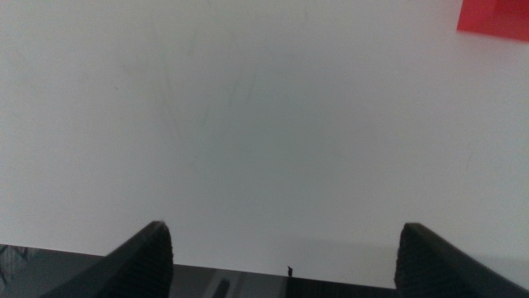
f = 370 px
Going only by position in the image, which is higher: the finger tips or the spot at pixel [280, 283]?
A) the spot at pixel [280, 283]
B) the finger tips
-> B
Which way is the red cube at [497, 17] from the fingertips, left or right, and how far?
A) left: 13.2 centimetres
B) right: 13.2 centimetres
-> B
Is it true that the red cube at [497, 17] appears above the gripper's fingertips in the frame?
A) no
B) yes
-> B
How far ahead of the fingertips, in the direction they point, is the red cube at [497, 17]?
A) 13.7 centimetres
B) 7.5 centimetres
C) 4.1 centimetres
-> A
